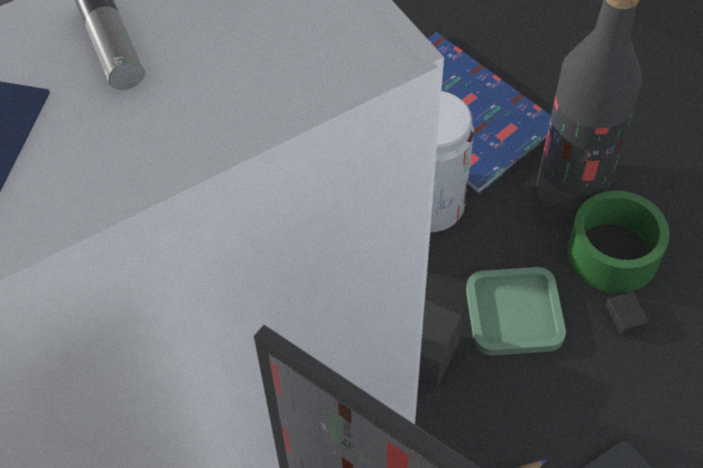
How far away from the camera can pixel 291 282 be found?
0.609 m

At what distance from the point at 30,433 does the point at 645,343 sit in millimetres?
674

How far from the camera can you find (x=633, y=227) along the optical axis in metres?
1.131

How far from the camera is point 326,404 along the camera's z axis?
0.519 m

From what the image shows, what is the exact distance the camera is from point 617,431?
1010mm

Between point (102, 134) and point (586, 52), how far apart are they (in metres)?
0.588

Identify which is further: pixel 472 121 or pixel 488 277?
pixel 472 121

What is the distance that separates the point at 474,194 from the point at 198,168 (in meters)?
0.698

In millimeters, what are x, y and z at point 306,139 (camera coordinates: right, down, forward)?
(-22, -46, 515)

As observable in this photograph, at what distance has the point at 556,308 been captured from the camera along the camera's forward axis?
3.515ft

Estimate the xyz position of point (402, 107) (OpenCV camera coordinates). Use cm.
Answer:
(2.6, -6.4, 54.1)

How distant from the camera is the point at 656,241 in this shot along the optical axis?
1090 mm

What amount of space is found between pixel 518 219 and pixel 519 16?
0.304 meters

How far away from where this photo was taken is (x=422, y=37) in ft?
1.780

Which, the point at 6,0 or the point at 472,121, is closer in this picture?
the point at 472,121

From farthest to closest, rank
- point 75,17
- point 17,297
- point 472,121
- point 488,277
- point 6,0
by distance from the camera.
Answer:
point 6,0
point 472,121
point 488,277
point 75,17
point 17,297

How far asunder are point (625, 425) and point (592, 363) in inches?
2.75

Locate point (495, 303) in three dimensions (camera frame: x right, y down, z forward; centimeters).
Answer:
(14.6, 7.1, 108.6)

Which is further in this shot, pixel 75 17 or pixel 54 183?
pixel 75 17

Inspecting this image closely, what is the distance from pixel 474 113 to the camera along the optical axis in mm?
1214

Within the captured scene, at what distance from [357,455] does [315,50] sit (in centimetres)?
20.7

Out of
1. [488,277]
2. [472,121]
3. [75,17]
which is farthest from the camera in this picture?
[472,121]

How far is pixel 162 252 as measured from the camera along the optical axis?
0.518m
